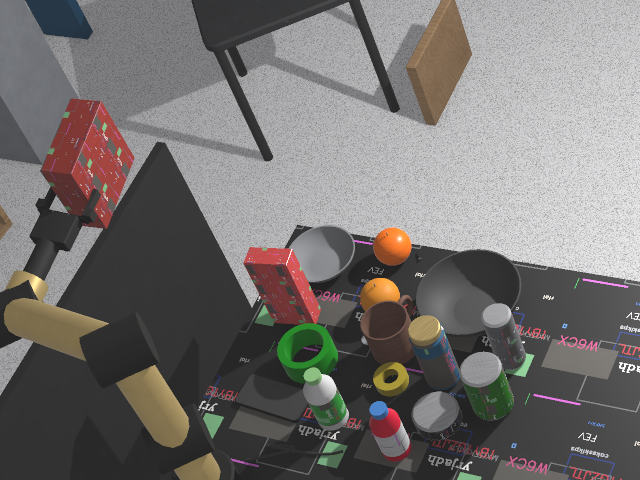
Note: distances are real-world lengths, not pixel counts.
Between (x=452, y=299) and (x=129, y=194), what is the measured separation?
67.0cm

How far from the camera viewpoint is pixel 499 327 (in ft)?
9.805

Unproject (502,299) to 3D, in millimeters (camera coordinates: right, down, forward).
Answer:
(335, 109, 3184)

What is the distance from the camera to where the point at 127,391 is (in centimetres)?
282.3

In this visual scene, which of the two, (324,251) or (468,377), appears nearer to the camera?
(468,377)

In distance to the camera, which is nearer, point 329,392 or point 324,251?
point 329,392

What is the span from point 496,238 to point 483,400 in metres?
1.500

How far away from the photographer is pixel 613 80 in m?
4.679

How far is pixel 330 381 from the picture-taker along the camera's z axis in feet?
10.031

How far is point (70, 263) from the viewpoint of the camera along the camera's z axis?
4.840 metres

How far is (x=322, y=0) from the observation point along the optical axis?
14.843 feet

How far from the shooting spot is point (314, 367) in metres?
3.167

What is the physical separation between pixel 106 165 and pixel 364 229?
1442mm

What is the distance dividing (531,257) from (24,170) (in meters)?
1.630

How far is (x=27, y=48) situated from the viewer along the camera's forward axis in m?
4.995

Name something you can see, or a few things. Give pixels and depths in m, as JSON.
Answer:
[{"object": "mug", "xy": [389, 330], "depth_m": 3.218}, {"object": "bottle", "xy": [389, 432], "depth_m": 2.967}]

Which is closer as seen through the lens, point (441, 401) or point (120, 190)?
point (441, 401)

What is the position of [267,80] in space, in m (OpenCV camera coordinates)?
(-0.154, -0.468, 5.089)
